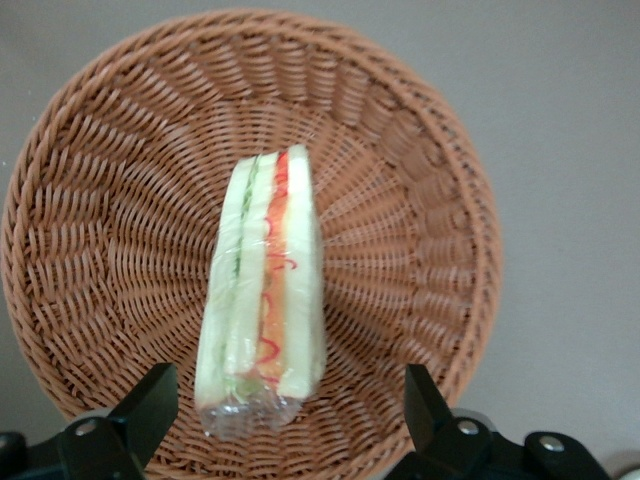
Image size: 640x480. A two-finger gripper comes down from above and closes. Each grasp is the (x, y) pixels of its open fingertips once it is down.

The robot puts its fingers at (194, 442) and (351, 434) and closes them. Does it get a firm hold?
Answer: No

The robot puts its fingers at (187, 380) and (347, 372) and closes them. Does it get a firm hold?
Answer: Yes

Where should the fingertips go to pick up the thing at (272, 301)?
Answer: [[187, 327], [335, 309]]

